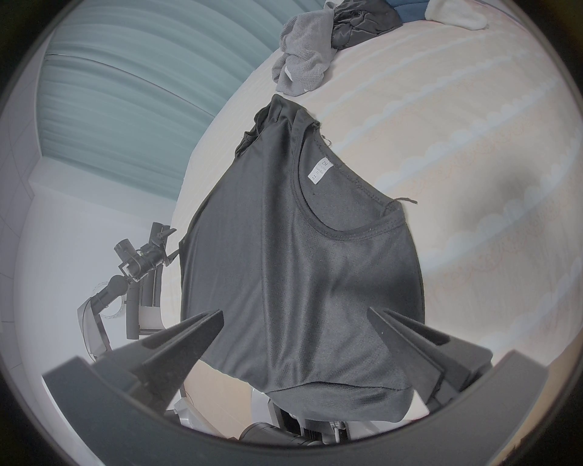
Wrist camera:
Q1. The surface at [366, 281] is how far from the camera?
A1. 11.8 centimeters.

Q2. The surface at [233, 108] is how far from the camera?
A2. 61.6 centimeters.

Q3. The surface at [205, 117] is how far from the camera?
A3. 117.9 centimeters.

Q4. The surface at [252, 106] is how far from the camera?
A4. 41.9 centimeters.

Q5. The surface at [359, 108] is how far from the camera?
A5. 15.6 centimeters.

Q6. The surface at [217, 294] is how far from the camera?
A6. 26.9 centimeters.

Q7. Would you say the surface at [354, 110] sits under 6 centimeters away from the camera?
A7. No.

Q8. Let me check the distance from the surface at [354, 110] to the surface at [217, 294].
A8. 36.4 centimeters.

